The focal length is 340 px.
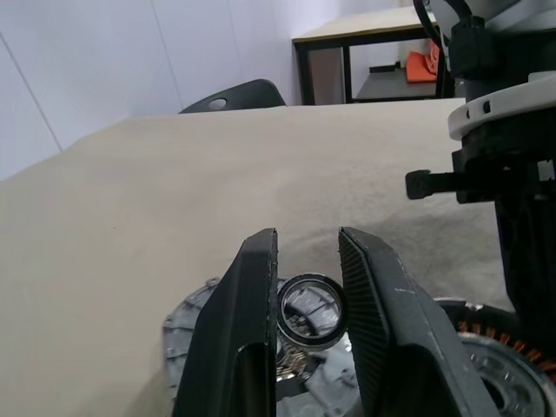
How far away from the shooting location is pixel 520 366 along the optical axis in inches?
5.67

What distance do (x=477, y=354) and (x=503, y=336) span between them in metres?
0.017

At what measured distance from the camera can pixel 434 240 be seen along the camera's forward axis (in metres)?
0.248

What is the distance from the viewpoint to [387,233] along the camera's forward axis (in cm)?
26.5

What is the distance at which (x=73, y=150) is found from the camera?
0.678m

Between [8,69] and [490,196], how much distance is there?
762mm

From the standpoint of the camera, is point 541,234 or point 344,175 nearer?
point 541,234

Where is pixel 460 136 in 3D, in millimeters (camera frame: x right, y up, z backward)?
(93, 39, -172)

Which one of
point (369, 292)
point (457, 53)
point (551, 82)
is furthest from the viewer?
point (457, 53)

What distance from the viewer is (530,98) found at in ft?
0.425

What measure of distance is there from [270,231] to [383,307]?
0.040m

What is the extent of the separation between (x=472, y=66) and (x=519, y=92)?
2.4cm

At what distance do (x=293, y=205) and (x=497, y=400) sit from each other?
22.1 cm

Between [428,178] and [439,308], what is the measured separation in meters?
0.110

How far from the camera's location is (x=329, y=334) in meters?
0.087

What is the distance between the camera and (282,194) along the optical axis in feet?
1.157

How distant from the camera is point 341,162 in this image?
391 millimetres

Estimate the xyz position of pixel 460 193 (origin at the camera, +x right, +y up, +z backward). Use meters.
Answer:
(0.092, 0.010, -0.169)

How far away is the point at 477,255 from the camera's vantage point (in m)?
0.227

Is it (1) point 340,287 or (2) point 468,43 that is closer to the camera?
(1) point 340,287

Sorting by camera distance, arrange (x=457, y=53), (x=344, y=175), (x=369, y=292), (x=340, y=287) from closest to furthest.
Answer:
(x=369, y=292) → (x=340, y=287) → (x=457, y=53) → (x=344, y=175)

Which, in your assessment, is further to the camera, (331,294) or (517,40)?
(517,40)

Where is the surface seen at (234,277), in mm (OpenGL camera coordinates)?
(-9, -14, -74)
